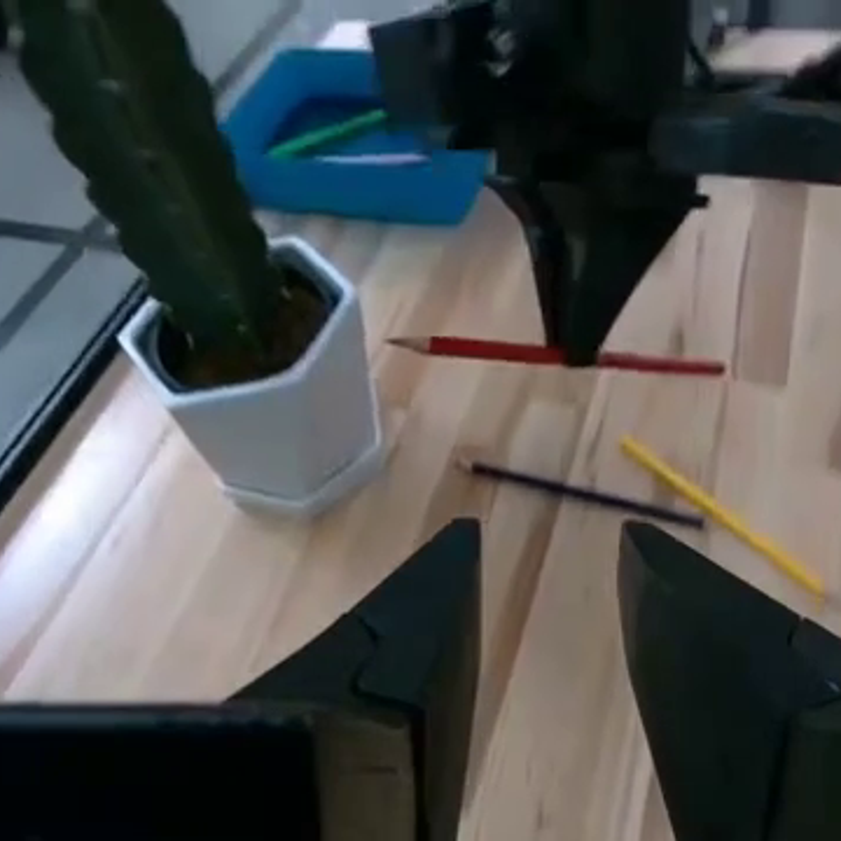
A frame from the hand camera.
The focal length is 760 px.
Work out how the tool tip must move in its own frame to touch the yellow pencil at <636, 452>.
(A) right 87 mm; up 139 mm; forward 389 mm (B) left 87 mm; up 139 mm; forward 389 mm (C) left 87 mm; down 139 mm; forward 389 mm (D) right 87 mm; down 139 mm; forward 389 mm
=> D
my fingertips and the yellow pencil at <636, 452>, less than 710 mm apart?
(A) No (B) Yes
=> B
